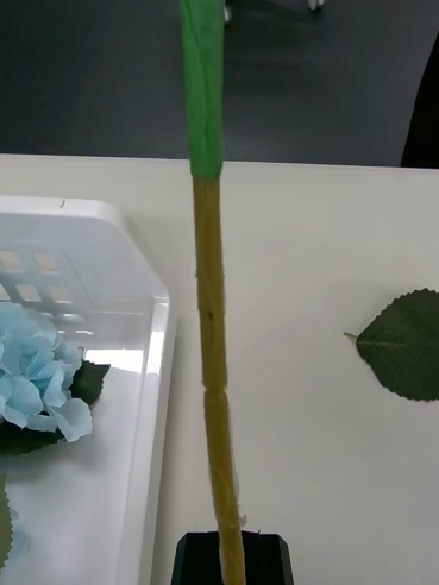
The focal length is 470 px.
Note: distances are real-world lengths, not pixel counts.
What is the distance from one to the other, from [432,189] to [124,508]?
415mm

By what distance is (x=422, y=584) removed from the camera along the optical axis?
0.989 ft

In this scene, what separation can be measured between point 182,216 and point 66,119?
53.33 inches

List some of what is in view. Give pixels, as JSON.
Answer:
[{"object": "stem", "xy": [211, 325]}]

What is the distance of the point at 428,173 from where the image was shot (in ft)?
1.599

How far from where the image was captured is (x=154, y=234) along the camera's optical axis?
1.459 ft

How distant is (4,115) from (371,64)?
4.365 ft

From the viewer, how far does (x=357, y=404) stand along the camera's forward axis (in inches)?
14.31

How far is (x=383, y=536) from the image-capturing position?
316 millimetres

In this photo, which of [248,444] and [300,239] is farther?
[300,239]

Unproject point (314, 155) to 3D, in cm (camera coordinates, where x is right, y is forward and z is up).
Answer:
(31.0, 152.5, 44.6)

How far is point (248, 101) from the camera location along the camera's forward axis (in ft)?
5.397

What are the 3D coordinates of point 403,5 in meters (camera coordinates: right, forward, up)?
(0.766, 1.949, 1.194)

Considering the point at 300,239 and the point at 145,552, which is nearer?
the point at 145,552

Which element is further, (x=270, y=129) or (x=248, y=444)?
(x=270, y=129)

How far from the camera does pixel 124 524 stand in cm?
28.7

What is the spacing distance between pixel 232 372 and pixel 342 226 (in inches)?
7.26

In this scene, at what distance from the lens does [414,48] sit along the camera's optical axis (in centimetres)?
180.6
